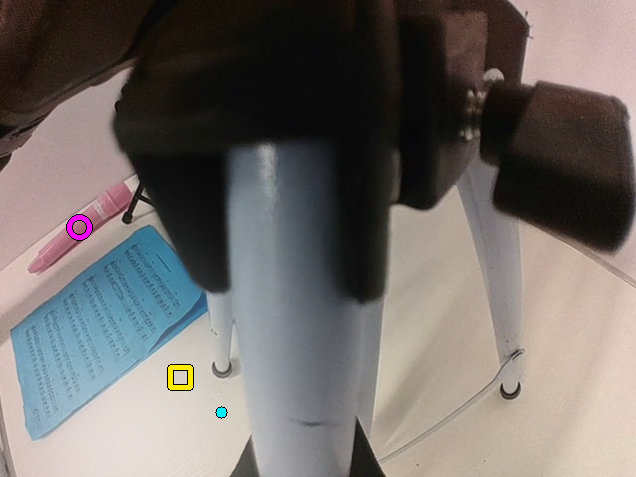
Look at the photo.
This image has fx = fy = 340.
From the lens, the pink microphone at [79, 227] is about 49 cm away.
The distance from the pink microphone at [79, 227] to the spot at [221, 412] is 41 cm.
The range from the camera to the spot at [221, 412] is 29 cm.
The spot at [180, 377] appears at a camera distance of 32 cm.
